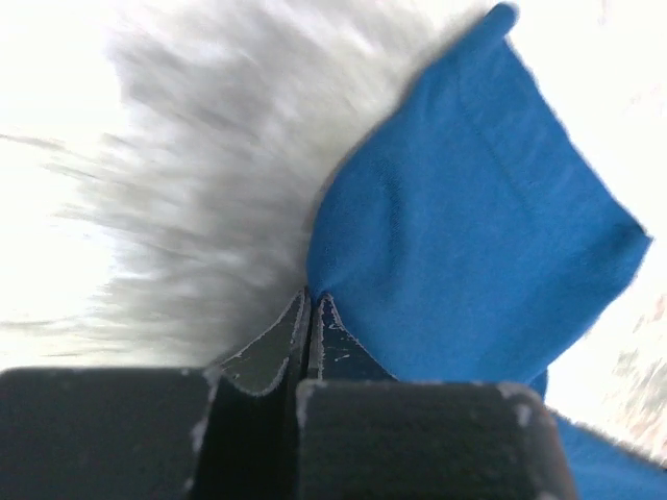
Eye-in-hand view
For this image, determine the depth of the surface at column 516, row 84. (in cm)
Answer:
16.1
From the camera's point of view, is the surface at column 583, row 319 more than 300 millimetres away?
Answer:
No
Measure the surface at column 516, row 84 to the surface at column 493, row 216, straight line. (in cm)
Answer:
5.5
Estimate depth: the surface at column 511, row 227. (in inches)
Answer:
7.4
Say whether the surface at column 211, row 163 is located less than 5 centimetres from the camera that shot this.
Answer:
No
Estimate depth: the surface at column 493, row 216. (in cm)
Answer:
18.3
